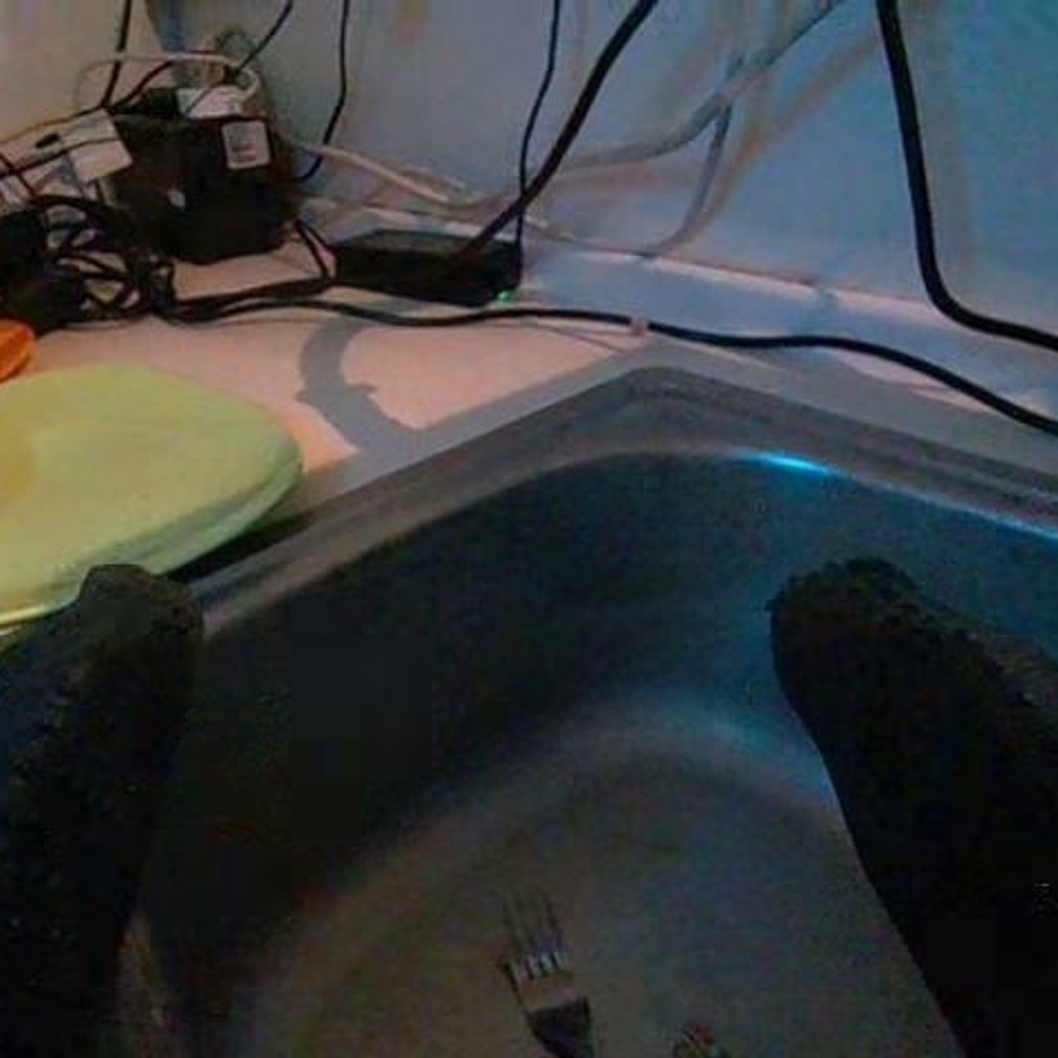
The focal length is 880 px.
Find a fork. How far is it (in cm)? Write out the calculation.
Pixel: (536, 968)
Edges: (514, 989), (572, 968)
Apparent size = √((572 - 514)² + (989 - 968)²) = 62 px
Actual size ≈ 2.7 cm
Distance = focal length × actual size / apparent size = 880 × 2.7 / 62 = 38.3 cm
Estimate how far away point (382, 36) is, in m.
0.630
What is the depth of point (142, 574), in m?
0.097
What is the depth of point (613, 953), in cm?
38.1
